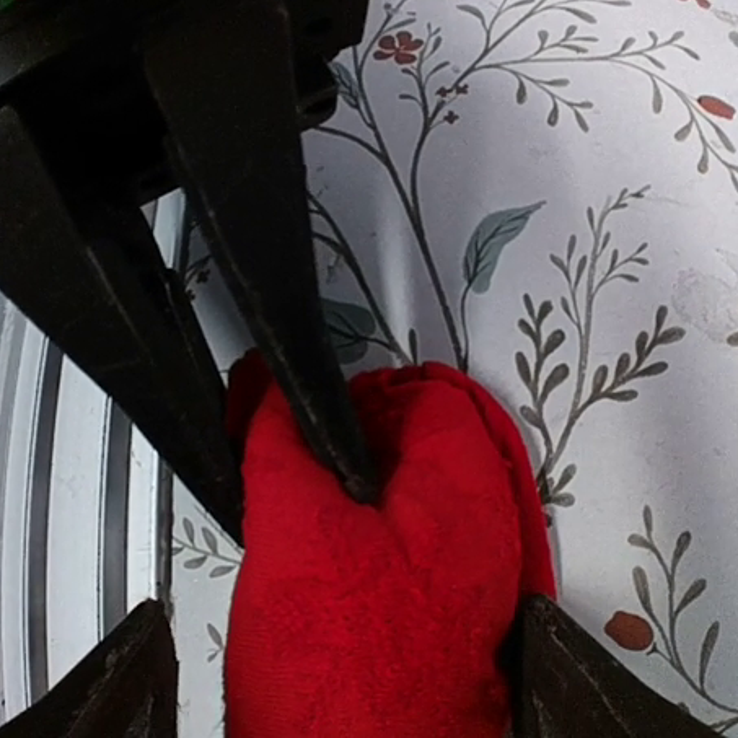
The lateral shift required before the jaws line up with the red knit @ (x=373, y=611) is 4 mm to the right.
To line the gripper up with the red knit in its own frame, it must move 26 mm up.
